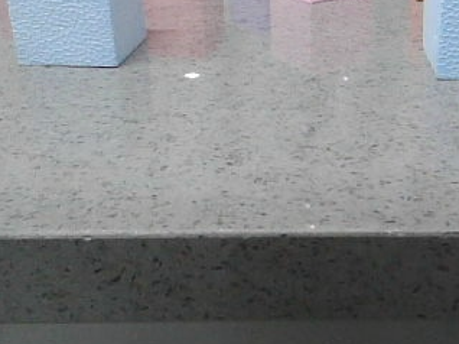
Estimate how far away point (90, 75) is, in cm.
41.3
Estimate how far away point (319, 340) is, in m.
0.30
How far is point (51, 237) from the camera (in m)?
0.26
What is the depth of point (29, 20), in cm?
40.7
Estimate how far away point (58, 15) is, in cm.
40.3
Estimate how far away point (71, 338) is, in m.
0.29
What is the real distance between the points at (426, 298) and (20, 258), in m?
0.15
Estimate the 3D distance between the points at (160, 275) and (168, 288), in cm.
0.6
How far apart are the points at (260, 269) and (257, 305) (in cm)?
1.6
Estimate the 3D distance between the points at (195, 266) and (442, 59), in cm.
19.0
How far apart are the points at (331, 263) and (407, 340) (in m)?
0.06
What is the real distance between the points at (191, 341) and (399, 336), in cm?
8.7
